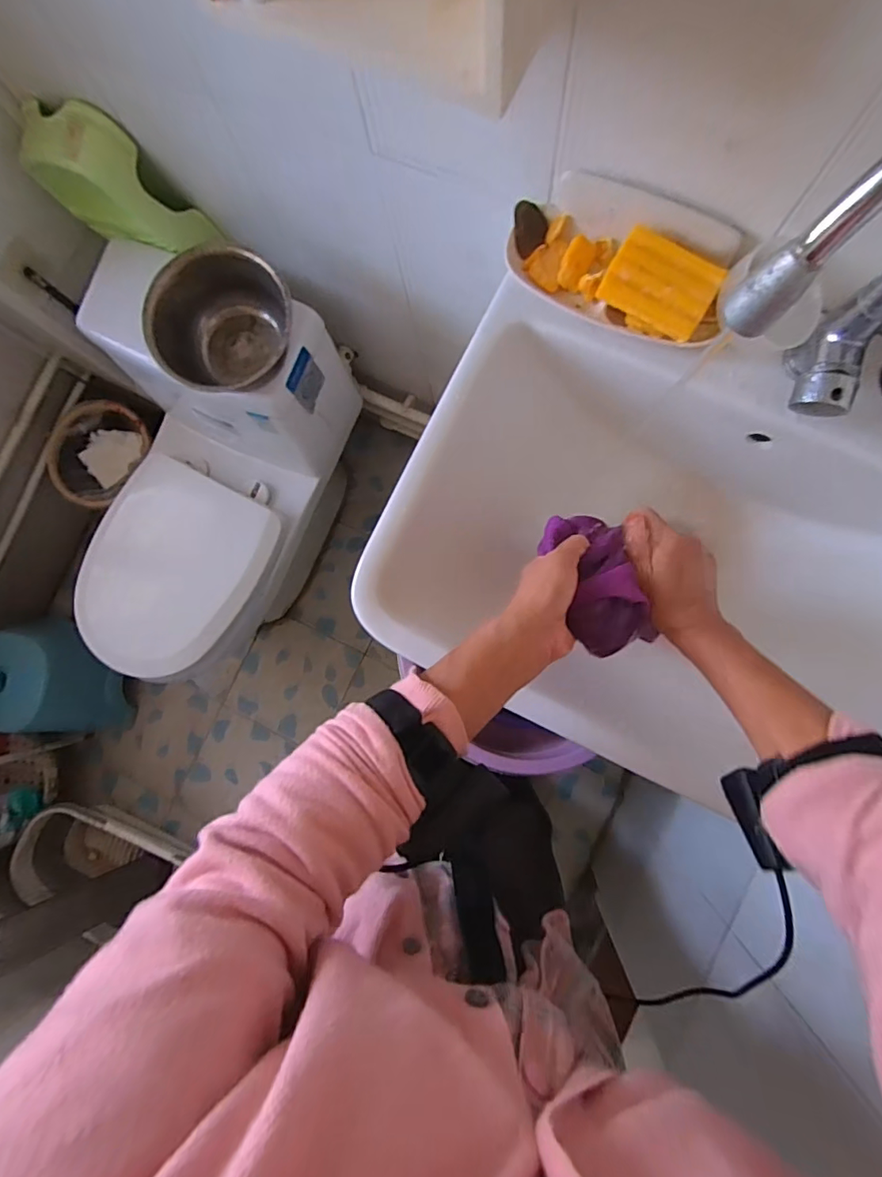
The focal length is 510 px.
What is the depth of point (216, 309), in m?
0.681
